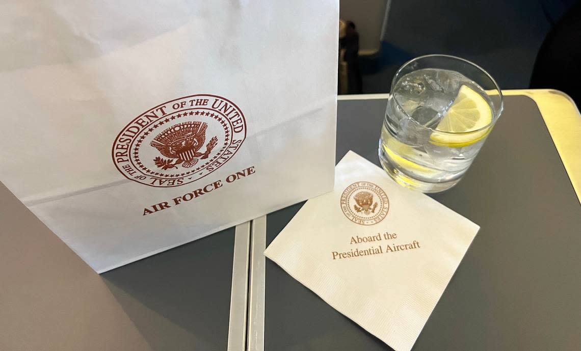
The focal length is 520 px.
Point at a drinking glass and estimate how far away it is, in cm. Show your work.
Location: (437, 120)
Edge pixels: (405, 186), (466, 60)
Apparent size = √((466 - 405)² + (186 - 60)²) = 140 px
True size ≈ 10.4 cm
Distance = focal length · true size / apparent size = 520 · 10.4 / 140 = 38.6 cm
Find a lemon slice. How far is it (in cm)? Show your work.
Location: (464, 120)
Edge pixels: (443, 145), (482, 97)
Apparent size = √((482 - 443)² + (145 - 97)²) = 62 px
True size ≈ 4.5 cm
Distance = focal length · true size / apparent size = 520 · 4.5 / 62 = 37.7 cm
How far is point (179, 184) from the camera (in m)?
0.32
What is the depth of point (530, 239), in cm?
37.2
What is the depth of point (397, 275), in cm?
35.5
